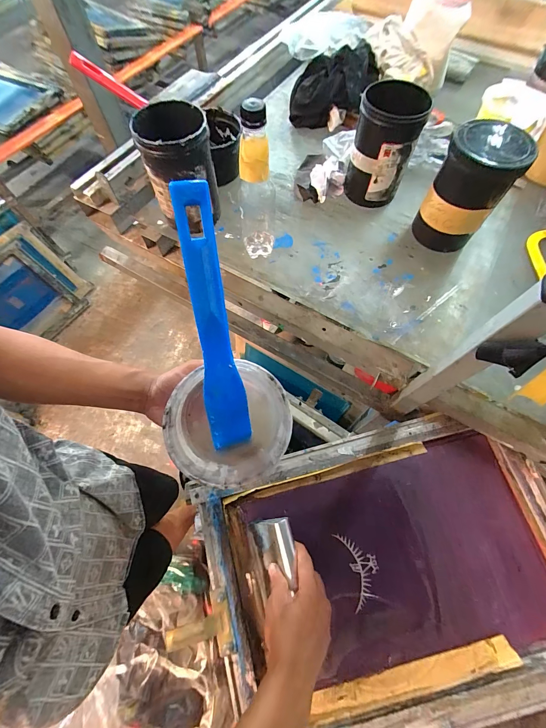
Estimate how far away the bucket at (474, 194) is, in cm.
48.5
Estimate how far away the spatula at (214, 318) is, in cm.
29.6
